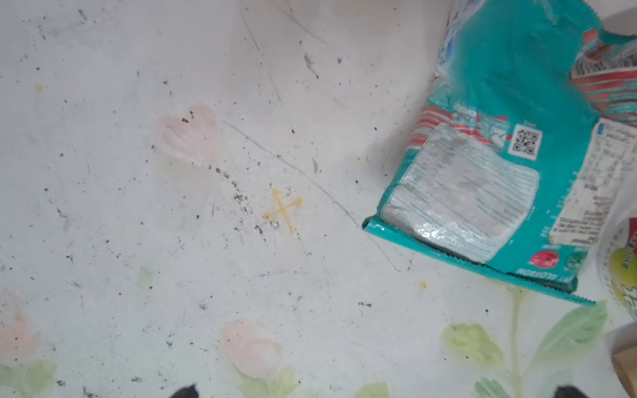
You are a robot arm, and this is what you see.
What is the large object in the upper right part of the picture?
A teal plastic packet
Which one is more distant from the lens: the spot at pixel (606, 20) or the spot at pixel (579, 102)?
The spot at pixel (606, 20).
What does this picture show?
A teal printed packet lies on a worn white surface with faded flower designs, with a few other items partly visible at the right edge.
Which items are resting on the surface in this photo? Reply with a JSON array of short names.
["teal packet", "red and white printed packet", "round item with a green picture", "brown object"]
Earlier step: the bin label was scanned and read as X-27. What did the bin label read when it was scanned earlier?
X-27
